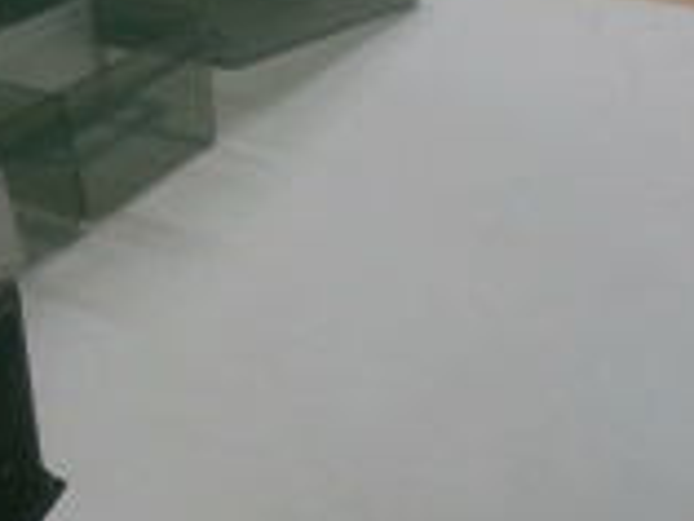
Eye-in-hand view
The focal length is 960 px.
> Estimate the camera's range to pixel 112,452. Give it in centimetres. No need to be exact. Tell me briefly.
20 cm from the camera.
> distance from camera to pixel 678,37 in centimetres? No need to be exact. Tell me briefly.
Maybe 38 cm.
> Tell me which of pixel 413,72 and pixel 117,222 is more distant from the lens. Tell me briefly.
That would be pixel 413,72.
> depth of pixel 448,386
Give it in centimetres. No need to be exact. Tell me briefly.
About 21 cm from the camera.
